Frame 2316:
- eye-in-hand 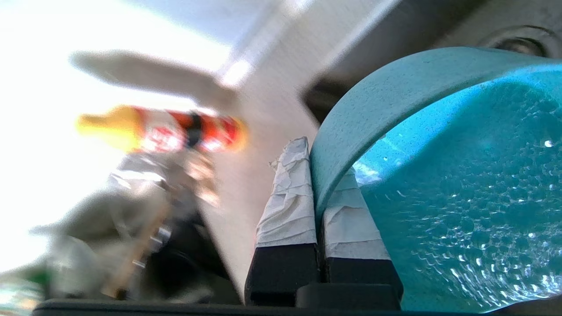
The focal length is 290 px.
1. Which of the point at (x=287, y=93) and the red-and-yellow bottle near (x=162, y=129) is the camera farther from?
the point at (x=287, y=93)
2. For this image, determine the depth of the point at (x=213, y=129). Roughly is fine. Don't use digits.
four hundred seven millimetres
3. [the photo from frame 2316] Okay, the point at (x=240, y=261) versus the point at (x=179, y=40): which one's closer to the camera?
the point at (x=179, y=40)
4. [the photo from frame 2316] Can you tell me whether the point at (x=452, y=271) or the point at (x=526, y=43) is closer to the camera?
the point at (x=452, y=271)
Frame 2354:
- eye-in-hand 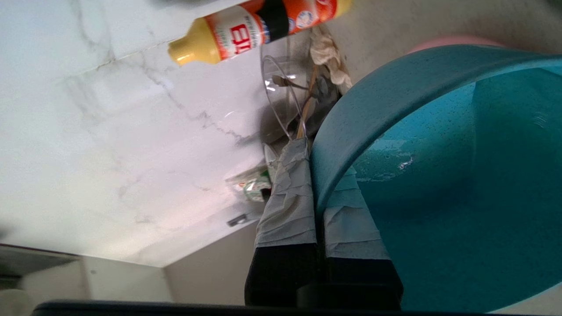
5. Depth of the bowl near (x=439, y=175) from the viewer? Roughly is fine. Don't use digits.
one hundred seventy-eight millimetres
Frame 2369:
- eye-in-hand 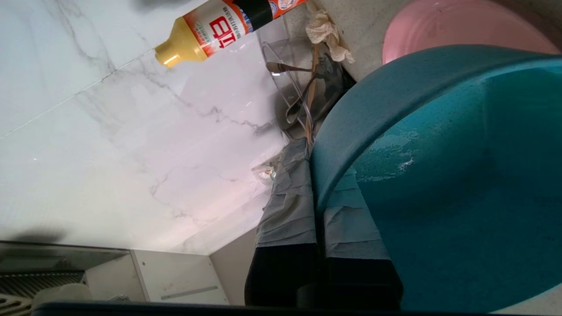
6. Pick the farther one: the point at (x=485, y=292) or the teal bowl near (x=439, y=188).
the teal bowl near (x=439, y=188)
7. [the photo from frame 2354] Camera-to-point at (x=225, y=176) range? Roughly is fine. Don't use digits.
nine hundred three millimetres
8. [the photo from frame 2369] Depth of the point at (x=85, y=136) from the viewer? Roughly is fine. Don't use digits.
four hundred seventy-nine millimetres
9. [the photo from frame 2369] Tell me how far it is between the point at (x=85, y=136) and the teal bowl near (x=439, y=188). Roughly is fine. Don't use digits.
five hundred twenty-nine millimetres
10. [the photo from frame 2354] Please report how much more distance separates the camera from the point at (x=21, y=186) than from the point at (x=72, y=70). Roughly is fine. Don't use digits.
one hundred thirty-eight millimetres
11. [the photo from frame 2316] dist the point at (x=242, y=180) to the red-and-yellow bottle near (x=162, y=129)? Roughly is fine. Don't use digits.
one hundred eighty-three millimetres
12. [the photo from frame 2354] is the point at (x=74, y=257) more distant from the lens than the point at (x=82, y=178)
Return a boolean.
true
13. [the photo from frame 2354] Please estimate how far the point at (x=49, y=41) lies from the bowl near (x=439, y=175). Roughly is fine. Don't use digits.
four hundred thirty-one millimetres
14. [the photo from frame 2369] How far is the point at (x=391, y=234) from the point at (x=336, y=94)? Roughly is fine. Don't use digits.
three hundred eighty-eight millimetres
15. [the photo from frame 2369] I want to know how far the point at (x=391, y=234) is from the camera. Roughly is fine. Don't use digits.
one hundred eighty-three millimetres
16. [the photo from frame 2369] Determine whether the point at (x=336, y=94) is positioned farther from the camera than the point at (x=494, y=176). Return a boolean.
true
